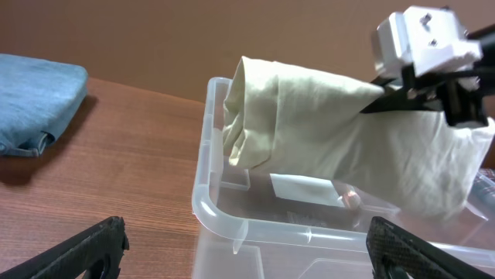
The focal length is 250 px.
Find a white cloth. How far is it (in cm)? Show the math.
Location: (299, 132)
Edges: (225, 103), (476, 171)
Size in the image = √((476 - 225)² + (171 - 103)²) = 260 px
True size ≈ 30.1 cm
Distance = focal length × true size / size in the image = 250 × 30.1 / 260 = 28.9 cm
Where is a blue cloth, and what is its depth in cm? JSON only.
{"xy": [43, 91], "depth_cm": 36.7}
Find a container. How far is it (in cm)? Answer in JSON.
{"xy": [275, 235], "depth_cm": 15.7}
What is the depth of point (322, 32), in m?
0.539
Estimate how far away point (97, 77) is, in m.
0.551
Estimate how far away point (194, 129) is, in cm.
49.0
